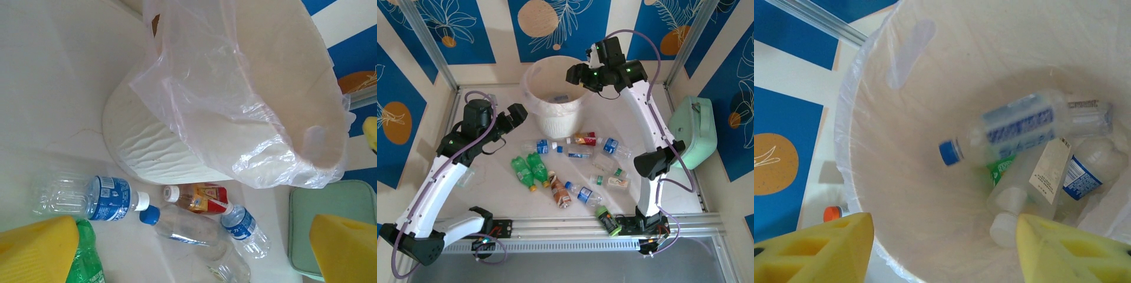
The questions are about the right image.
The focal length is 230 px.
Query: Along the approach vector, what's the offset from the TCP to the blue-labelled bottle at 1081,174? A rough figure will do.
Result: About 19 cm.
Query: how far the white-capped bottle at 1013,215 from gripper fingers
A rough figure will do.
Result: 15 cm in a straight line.
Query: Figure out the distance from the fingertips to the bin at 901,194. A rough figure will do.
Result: approx 17 cm
